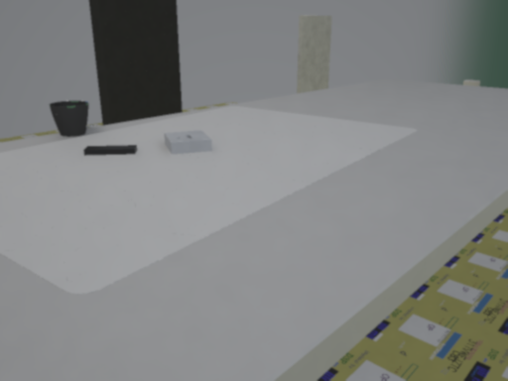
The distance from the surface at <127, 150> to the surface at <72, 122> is 153 millimetres.
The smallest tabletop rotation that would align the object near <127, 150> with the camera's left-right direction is 6°.
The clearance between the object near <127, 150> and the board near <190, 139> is 42 millimetres.
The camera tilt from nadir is 70°.
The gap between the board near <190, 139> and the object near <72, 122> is 149 millimetres.
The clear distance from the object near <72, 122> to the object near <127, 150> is 103 millimetres.
